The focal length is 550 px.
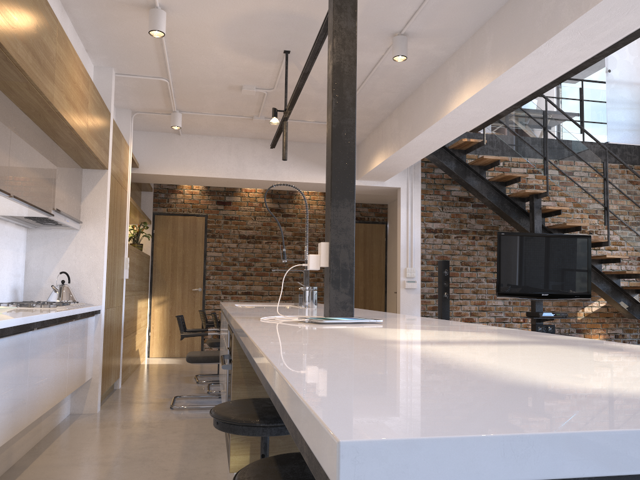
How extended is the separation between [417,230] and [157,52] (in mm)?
4003

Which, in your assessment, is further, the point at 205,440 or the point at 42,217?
the point at 42,217

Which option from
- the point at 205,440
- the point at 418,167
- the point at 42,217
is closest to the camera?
the point at 205,440

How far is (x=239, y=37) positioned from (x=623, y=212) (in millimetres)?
5083

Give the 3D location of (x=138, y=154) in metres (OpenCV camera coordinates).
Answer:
(-2.14, -1.11, 6.54)

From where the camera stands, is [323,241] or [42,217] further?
[323,241]

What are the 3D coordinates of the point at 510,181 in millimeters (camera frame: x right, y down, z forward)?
(2314, -814, 6739)

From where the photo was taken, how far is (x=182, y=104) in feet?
18.4

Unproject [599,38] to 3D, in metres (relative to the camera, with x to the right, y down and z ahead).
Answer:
(1.54, -1.16, 3.05)

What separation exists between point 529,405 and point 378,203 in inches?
331

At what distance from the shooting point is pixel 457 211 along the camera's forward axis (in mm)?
7285

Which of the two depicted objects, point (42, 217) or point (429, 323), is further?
point (42, 217)

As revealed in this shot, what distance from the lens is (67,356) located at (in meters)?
3.66

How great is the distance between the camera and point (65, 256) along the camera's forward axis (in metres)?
4.51

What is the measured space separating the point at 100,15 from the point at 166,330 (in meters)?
5.23

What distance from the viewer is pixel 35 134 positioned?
3.34m

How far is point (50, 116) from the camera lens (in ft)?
10.5

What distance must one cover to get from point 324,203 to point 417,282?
2.35 meters

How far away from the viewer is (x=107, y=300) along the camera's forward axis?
15.6ft

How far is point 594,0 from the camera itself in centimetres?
272

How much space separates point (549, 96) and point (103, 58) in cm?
597

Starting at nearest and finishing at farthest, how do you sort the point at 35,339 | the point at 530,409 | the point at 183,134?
1. the point at 530,409
2. the point at 35,339
3. the point at 183,134

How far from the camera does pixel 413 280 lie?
7.07m
